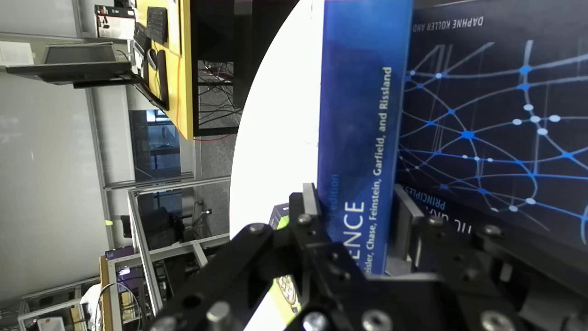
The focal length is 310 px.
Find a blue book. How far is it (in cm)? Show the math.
Pixel: (358, 115)
Endpoints: (319, 133), (398, 137)
Size in the image = √((398 − 319)² + (137 − 133)²) = 79 px
Physical size ≈ 3.4 cm
Depth = focal length × physical size ÷ size in the image = 310 × 3.4 ÷ 79 = 13.3 cm
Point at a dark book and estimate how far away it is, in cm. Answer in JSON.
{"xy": [486, 142], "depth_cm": 21.3}
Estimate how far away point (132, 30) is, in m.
2.20
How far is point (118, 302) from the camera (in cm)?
210.7
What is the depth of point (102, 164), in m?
3.65
